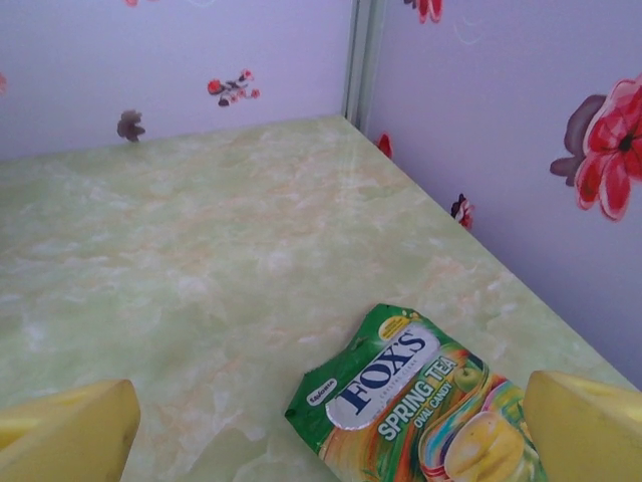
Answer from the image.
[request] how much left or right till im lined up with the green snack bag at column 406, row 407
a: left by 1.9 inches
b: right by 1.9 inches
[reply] b
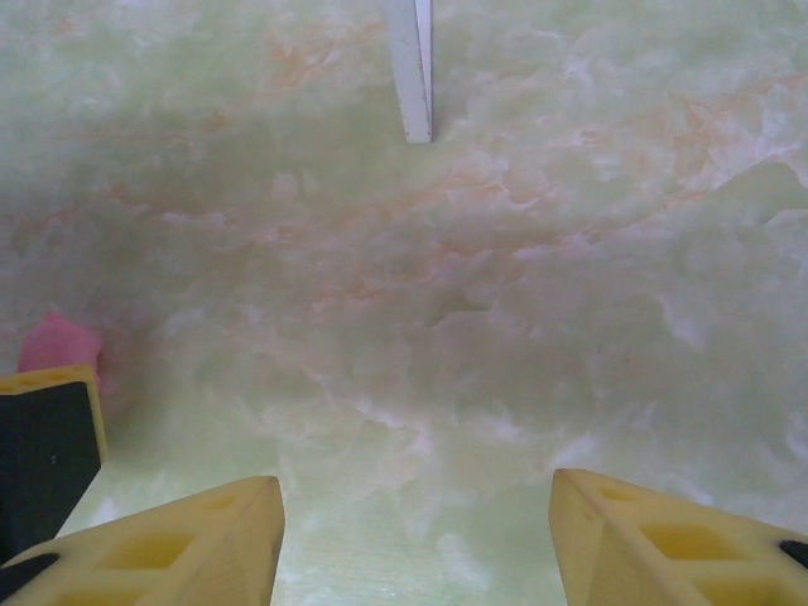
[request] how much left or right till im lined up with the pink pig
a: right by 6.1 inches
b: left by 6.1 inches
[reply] b
